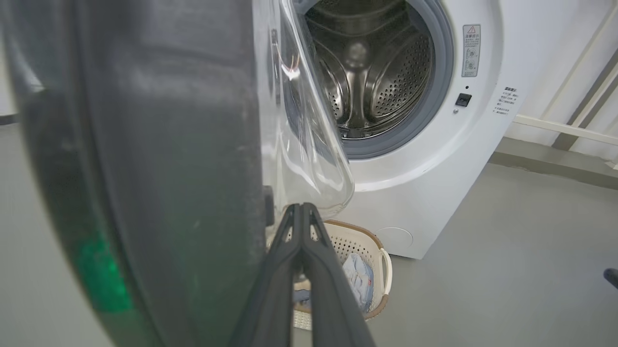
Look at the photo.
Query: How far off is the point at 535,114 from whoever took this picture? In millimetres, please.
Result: 1127 mm
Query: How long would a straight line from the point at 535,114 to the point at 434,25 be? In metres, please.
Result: 1.222 m
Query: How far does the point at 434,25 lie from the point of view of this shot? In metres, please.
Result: 0.347 m
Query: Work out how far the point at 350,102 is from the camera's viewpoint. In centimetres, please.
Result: 76.5 cm
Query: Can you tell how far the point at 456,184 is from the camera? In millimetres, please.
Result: 479 mm
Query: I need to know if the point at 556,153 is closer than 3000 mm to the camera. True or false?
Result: true
